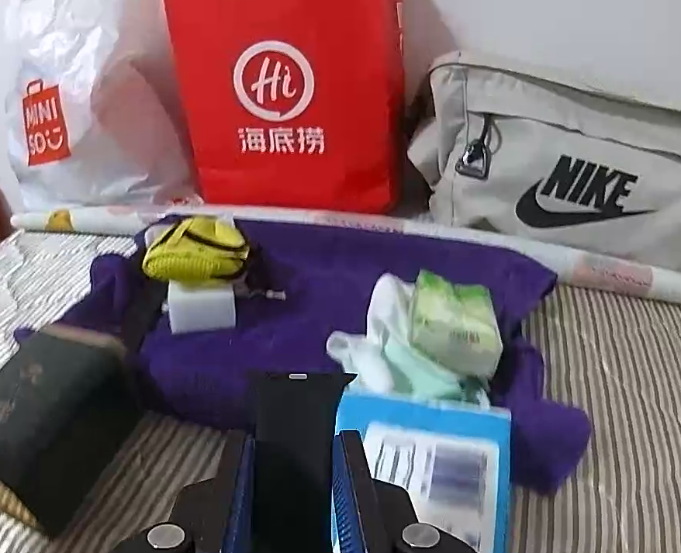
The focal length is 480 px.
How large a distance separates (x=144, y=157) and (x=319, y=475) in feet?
1.60

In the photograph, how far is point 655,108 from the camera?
0.37m

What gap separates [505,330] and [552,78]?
24.9 centimetres

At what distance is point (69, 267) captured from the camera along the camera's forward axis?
18.38 inches

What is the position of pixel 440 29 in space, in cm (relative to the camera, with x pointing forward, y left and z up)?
(48.5, -11.8, 28.1)

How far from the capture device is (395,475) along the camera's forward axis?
0.19m

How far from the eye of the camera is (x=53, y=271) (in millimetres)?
461

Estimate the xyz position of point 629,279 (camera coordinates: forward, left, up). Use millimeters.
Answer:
(389, -270, 4)

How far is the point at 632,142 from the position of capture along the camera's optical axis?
1.243 ft

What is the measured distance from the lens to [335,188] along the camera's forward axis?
50.2cm

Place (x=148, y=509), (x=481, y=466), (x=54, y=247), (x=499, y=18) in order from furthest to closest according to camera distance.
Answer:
(x=54, y=247), (x=499, y=18), (x=148, y=509), (x=481, y=466)

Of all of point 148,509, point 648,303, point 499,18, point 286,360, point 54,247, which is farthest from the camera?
point 54,247

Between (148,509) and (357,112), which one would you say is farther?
(357,112)

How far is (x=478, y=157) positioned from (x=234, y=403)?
31.6 cm

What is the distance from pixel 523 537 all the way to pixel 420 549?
199 mm

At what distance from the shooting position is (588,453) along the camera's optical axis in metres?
0.27

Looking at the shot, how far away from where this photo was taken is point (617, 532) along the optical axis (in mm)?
216

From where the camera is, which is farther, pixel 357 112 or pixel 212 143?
pixel 212 143

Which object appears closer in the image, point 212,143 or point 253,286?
point 253,286

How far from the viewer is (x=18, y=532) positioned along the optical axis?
209 millimetres

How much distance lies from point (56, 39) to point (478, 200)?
48.9 cm

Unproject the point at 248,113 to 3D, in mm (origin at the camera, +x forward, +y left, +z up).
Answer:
(478, 93, 173)

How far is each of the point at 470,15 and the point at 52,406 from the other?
21.09 inches
